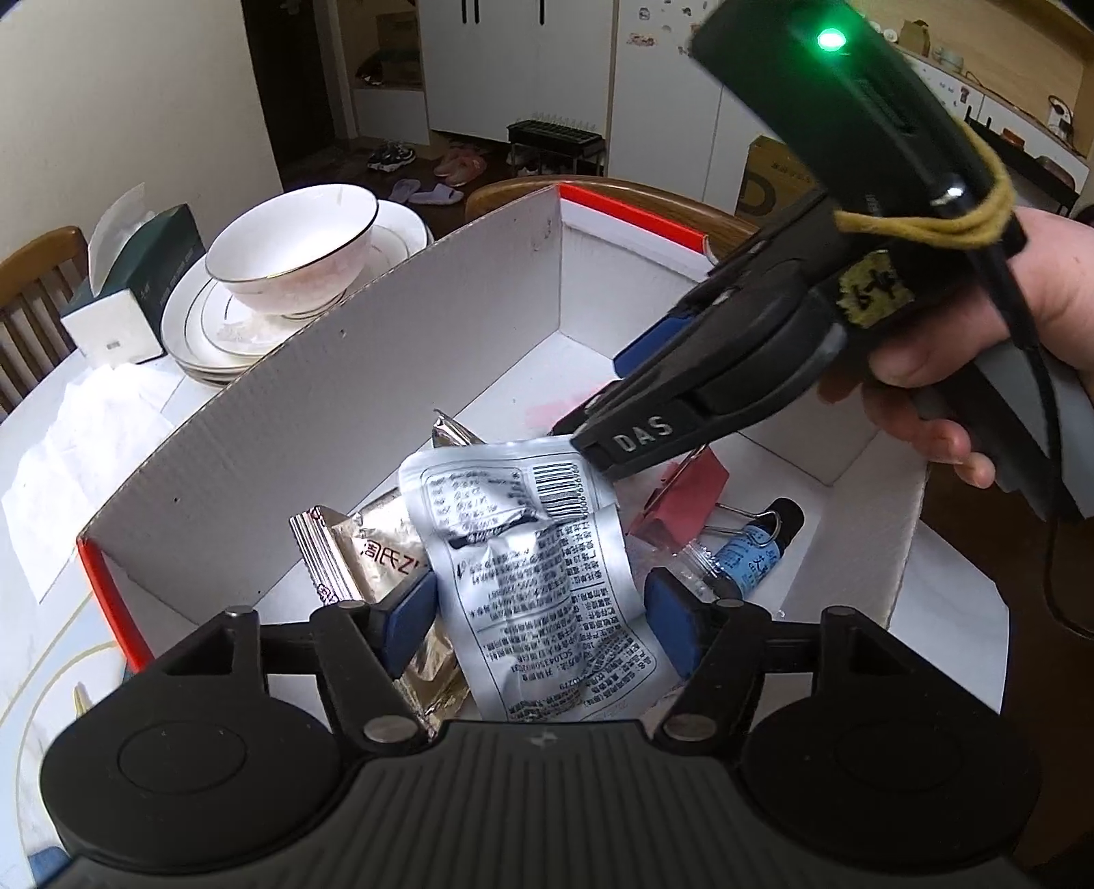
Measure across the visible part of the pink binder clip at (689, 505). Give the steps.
Actual span ≈ 2.7 cm
Edges: (660, 485), (708, 518)
Span in pixels = sqrt((708 - 660)^2 + (518 - 485)^2) = 58 px
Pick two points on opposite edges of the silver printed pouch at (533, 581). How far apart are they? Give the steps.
Actual span ≈ 5.8 cm
Edges: (439, 614), (625, 550)
Span in pixels = sqrt((625 - 439)^2 + (614 - 550)^2) = 197 px
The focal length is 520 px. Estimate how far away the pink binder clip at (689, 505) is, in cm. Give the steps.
Distance from the camera = focal length * actual span / span in pixels = 520 * 2.7 / 58 = 24.2 cm
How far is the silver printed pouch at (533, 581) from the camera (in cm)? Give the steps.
Distance from the camera = focal length * actual span / span in pixels = 520 * 5.8 / 197 = 15.3 cm
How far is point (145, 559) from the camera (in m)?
0.151
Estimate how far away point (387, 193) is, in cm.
201.2
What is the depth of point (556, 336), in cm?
32.9
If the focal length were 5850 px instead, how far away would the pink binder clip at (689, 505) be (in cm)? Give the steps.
Distance from the camera = focal length * actual span / span in pixels = 5850 * 2.7 / 58 = 272.3 cm
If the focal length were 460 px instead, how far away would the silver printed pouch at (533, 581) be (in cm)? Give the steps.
Distance from the camera = focal length * actual span / span in pixels = 460 * 5.8 / 197 = 13.5 cm
